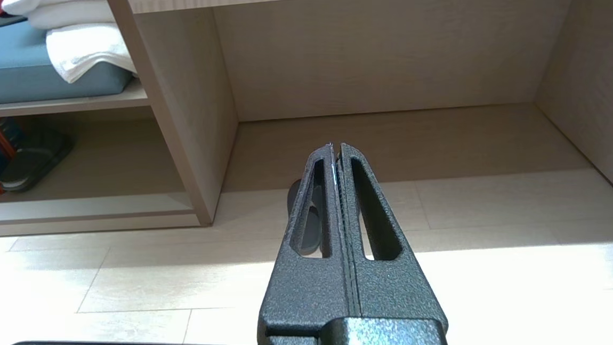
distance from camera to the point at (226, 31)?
Approximately 1.140 m.

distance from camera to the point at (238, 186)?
Approximately 1.123 m.

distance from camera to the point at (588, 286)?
Approximately 0.795 m.

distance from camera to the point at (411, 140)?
Approximately 1.209 m.

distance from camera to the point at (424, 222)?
Approximately 0.960 m.

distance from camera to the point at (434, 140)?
Approximately 1.199 m.

